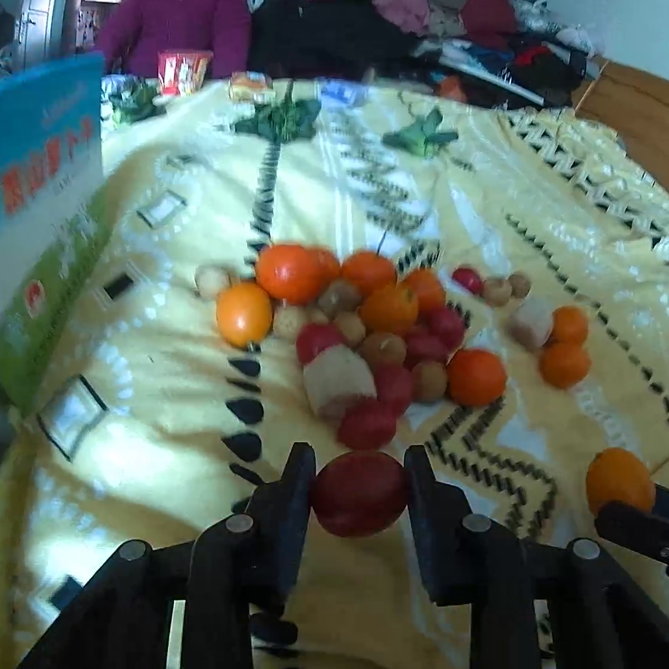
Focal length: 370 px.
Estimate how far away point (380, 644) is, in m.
0.105
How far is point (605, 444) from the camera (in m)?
0.206
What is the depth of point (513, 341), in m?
0.258
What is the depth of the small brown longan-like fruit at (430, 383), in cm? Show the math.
True size ≈ 2.4 cm
Endpoints: (430, 360), (430, 402)
Apparent size = 402 - 360 = 42 px
Distance = focal length · true size / apparent size = 370 · 2.4 / 42 = 21.1 cm
